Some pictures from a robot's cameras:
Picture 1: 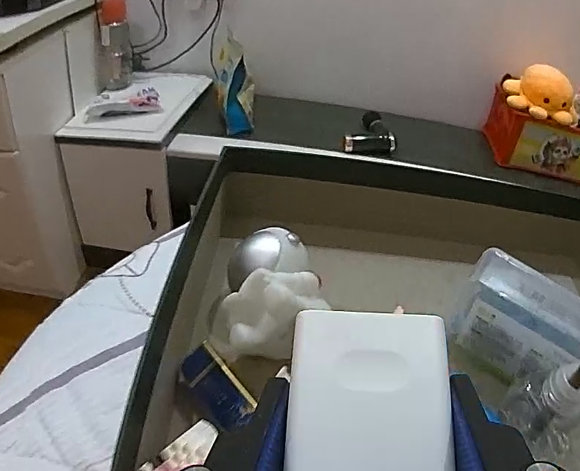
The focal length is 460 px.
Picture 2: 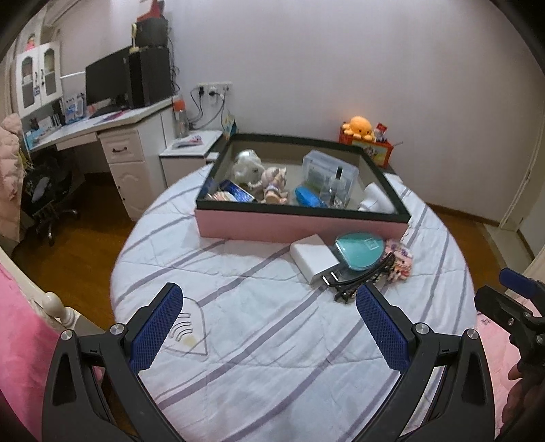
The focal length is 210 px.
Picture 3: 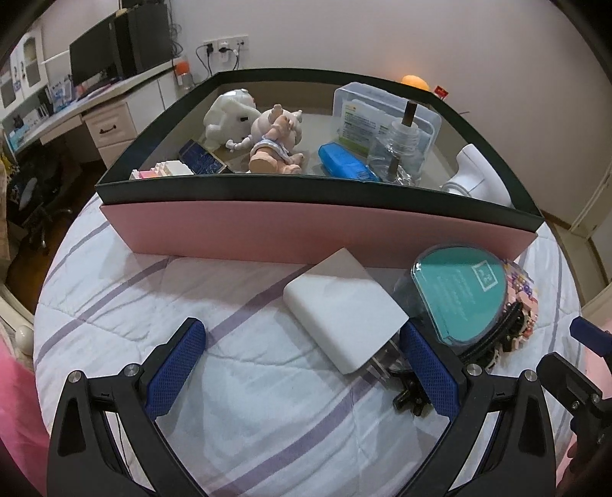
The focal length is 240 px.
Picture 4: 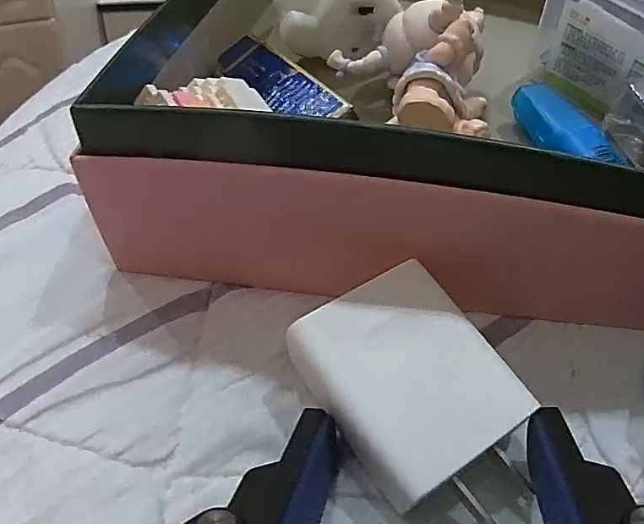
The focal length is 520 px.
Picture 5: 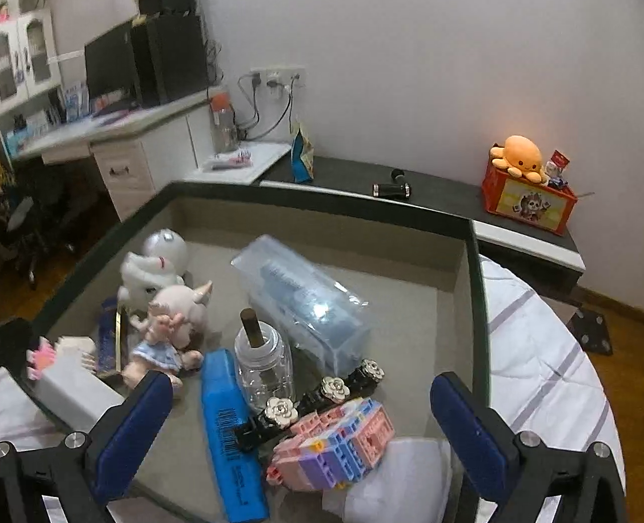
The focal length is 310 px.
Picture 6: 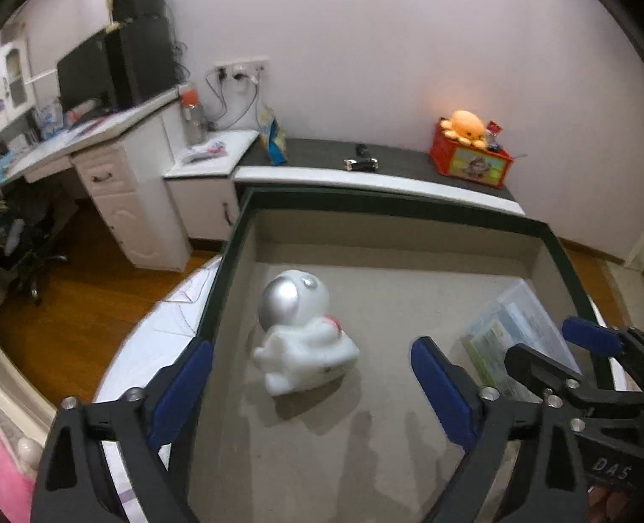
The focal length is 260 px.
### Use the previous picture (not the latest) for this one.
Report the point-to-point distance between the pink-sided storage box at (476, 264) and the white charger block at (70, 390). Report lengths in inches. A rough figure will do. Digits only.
10

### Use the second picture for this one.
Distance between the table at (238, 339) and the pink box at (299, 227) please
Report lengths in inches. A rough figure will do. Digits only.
6

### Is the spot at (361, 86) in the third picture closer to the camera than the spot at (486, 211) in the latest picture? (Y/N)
Y

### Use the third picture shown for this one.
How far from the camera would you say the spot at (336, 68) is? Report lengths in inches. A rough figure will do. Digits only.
36

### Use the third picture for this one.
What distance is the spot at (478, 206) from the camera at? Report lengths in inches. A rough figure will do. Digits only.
4

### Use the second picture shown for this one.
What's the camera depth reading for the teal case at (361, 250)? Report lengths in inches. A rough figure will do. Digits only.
9

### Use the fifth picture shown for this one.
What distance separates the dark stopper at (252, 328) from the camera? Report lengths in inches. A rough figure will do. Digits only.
5

